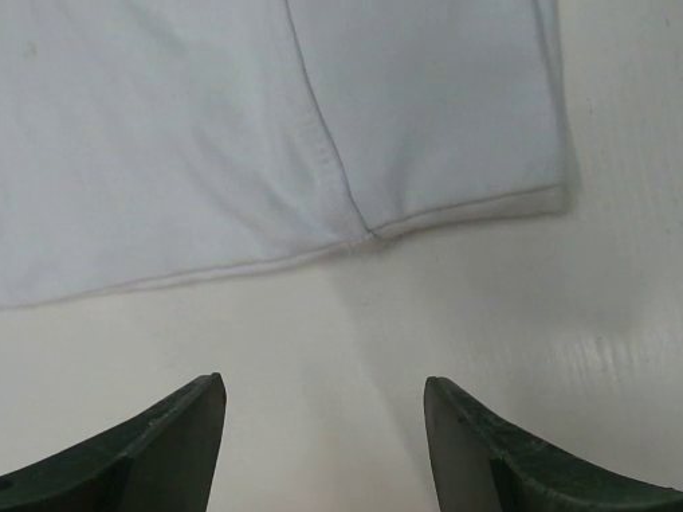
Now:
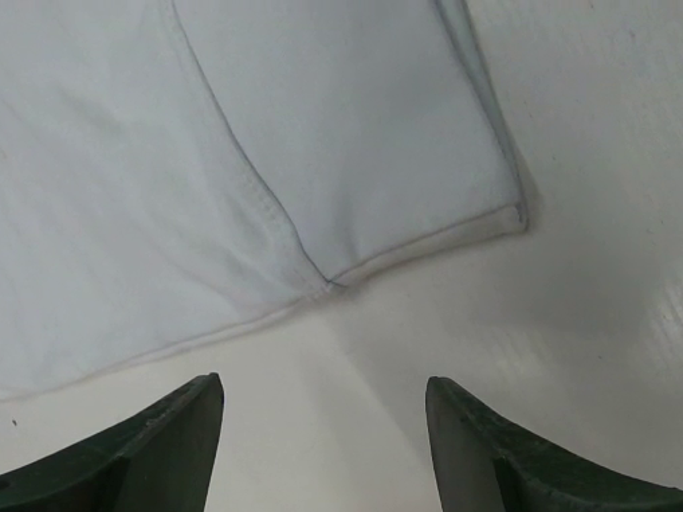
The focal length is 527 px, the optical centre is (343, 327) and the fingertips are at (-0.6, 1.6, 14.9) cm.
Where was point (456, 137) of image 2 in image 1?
[523, 115]
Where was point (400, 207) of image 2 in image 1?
[457, 171]
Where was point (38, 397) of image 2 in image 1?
[2, 311]
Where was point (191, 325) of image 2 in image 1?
[209, 256]
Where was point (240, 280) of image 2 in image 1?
[276, 216]
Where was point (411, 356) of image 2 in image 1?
[426, 318]
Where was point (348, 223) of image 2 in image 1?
[401, 178]
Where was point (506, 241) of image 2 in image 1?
[542, 220]
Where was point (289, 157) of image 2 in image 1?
[357, 105]
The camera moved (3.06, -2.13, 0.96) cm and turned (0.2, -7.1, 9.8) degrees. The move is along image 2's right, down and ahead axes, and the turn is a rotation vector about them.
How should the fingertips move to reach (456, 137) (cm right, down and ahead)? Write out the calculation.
In image 1: (523, 115)
Lens distortion: small
Corrected for the turn = (523, 115) rotated by (-0.2, 7.1, -9.8) degrees = (557, 73)
Parallax in x = 557 − 456 = 101 px
Pixels from centre = 557 − 343 = 214 px
Depth = (focal length × move right − pixels from centre × move ahead) ÷ parallax = (527 × 3.06 − 214 × 0.96) ÷ 101 = (1612.62 − 205.44) ÷ 101 = 1407.18 ÷ 101 = 13.9 cm
Right of the camera = (x − centre x) × depth ÷ focal length = (456 − 343) × 13.9 ÷ 527 = 3.0 cm
Down from the camera = (y − centre y) × depth ÷ focal length = (137 − 327) × 13.9 ÷ 527 = -5.0 cm
From the fingertips = (right, down, depth) − fingertips = (3.0, -5.0, 13.9) − (-0.6, 1.6, 14.9) = (3.6, -6.6, -1.0) cm
Is that point where the fingertips would close? no
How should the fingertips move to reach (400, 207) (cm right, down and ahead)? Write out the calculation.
In image 1: (457, 171)
Lens distortion: small
Corrected for the turn = (457, 171) rotated by (-0.2, 7.1, -9.8) degrees = (498, 145)
Parallax in x = 498 − 400 = 98 px
Pixels from centre = 498 − 343 = 155 px
Depth = (focal length × move right − pixels from centre × move ahead) ÷ parallax = (527 × 3.06 − 155 × 0.96) ÷ 98 = (1612.62 − 148.8) ÷ 98 = 1463.82 ÷ 98 = 14.9 cm
Right of the camera = (x − centre x) × depth ÷ focal length = (400 − 343) × 14.9 ÷ 527 = 1.6 cm
Down from the camera = (y − centre y) × depth ÷ focal length = (207 − 327) × 14.9 ÷ 527 = -3.4 cm
From the fingertips = (right, down, depth) − fingertips = (1.6, -3.4, 14.9) − (-0.6, 1.6, 14.9) = (2.2, -5.0, 0.0) cm
Is that point where the fingertips would close? no
